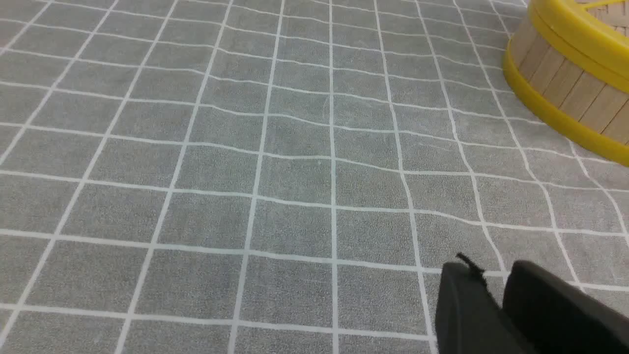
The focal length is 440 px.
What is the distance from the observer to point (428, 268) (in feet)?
0.803

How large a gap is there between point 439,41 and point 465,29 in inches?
1.96

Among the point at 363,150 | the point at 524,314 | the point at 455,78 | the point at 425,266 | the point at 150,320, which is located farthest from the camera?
the point at 455,78

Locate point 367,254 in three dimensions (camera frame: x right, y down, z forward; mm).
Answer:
(28, 40, 244)

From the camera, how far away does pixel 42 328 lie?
0.618ft

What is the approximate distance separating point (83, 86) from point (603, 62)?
36.2 cm

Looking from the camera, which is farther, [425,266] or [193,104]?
[193,104]

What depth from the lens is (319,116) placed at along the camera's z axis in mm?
323

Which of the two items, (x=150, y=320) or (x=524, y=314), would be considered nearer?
(x=524, y=314)

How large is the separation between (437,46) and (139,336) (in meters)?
0.367

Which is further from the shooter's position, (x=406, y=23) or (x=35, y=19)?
(x=406, y=23)

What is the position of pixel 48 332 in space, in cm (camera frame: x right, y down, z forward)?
(-11.3, 6.3, 18.7)

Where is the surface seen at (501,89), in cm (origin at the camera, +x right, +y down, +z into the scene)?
(16.4, -8.3, 39.6)

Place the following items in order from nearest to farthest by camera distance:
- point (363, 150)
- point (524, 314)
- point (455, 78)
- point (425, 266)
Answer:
point (524, 314) < point (425, 266) < point (363, 150) < point (455, 78)

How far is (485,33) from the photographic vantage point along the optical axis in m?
0.469

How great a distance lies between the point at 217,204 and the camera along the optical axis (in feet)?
0.821

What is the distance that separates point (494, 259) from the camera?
0.842 feet

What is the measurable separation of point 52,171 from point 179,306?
4.41 inches

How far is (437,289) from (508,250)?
0.192ft

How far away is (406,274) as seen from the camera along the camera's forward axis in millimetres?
239

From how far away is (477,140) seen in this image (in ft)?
1.100

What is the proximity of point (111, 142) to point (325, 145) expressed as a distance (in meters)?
0.134

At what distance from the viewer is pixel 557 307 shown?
9.3 centimetres
